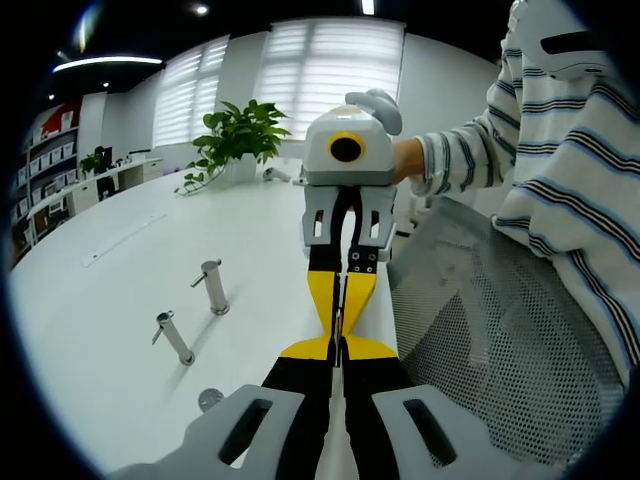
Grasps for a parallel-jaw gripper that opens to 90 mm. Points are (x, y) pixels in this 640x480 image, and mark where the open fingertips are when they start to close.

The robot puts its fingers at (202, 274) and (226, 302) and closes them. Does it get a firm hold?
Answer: Yes

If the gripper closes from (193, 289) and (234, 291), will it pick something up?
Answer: Yes

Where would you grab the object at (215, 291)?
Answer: [[193, 289], [235, 286]]

